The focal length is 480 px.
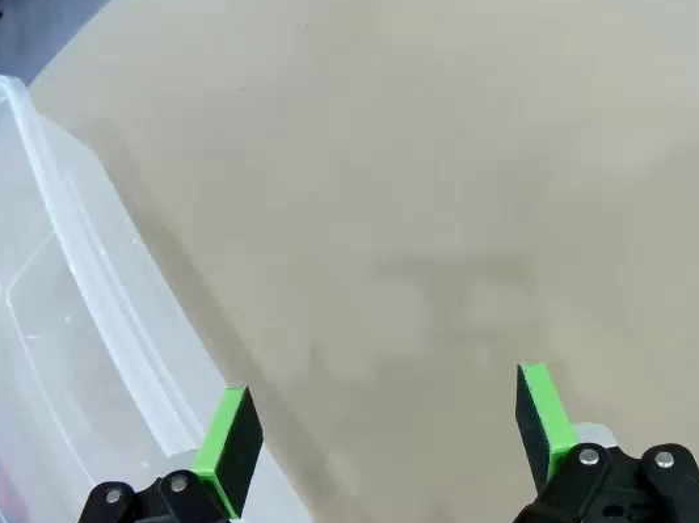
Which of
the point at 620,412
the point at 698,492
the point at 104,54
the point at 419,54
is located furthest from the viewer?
the point at 104,54

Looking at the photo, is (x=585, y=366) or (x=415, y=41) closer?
(x=585, y=366)

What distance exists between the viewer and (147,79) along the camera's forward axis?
299 mm

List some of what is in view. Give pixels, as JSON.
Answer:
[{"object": "clear plastic box", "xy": [30, 324]}]

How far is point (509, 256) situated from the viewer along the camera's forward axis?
241 millimetres

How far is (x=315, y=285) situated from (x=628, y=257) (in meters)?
0.174

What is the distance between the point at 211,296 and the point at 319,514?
142 millimetres

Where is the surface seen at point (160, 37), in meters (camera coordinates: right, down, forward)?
(-0.139, -0.161, 0.301)

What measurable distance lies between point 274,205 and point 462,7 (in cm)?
16.7

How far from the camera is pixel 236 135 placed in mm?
279

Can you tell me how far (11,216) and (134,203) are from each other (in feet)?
0.434

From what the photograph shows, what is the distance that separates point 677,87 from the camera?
226mm

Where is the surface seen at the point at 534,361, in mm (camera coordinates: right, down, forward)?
(97, 53, 234)

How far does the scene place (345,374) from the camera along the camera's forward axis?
25.3 cm

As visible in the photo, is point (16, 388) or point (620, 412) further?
point (16, 388)

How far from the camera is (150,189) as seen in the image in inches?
11.37

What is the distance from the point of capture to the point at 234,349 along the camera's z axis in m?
0.267

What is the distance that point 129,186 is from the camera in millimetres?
293
